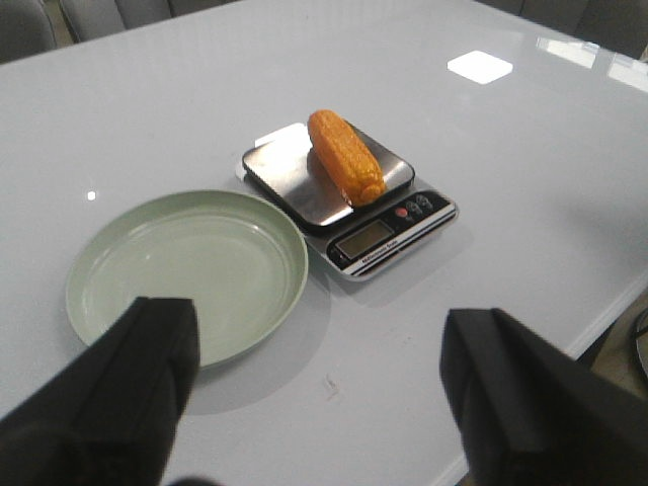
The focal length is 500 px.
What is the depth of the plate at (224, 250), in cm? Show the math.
Physical size: about 19.7 cm
Edge pixels: (81, 253), (300, 295)
Size in pixels = sqrt((300 - 81)^2 + (295 - 253)^2) = 223 px
Distance = focal length * physical size / size in pixels = 500 * 19.7 / 223 = 44.2 cm
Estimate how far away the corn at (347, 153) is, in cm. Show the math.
Physical size: about 4.4 cm
Edge pixels: (325, 168), (364, 143)
Size in pixels = sqrt((364 - 325)^2 + (168 - 143)^2) = 46 px
Distance = focal length * physical size / size in pixels = 500 * 4.4 / 46 = 47.8 cm
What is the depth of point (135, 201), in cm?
53.3
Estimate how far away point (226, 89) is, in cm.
71.6
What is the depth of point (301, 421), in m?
0.355
